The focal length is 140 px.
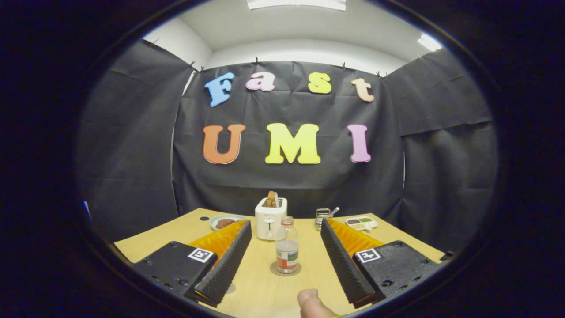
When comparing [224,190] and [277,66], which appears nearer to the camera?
[224,190]

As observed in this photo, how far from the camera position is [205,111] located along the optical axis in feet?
2.977

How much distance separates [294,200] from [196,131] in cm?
88.5

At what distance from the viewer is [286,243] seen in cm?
28.1

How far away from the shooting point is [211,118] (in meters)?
0.901

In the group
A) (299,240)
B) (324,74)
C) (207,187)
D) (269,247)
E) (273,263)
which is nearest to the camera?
(273,263)

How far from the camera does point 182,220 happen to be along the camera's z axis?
1.797 ft

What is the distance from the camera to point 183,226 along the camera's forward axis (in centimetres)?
49.3

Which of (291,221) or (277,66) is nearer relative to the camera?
(291,221)

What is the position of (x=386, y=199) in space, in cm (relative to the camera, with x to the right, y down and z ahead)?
(73.6, 29.5, 85.4)

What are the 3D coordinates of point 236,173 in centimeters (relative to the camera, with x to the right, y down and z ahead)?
(-31.0, 6.6, 85.4)

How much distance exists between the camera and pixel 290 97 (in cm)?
92.4

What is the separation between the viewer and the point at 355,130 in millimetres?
894

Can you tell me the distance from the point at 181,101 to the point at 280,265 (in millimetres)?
1373

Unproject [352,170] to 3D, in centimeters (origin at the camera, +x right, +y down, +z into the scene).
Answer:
(42.3, 4.2, 86.3)

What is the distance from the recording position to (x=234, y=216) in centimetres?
68.5

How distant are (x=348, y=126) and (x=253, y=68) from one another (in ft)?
3.166

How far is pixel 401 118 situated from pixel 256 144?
118.4 centimetres

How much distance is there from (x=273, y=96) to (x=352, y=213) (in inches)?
42.49

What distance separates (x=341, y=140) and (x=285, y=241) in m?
0.794

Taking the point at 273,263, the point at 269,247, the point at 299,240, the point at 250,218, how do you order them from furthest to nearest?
the point at 250,218
the point at 299,240
the point at 269,247
the point at 273,263

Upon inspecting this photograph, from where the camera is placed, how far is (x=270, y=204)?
1.880ft

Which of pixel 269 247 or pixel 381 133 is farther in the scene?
pixel 381 133
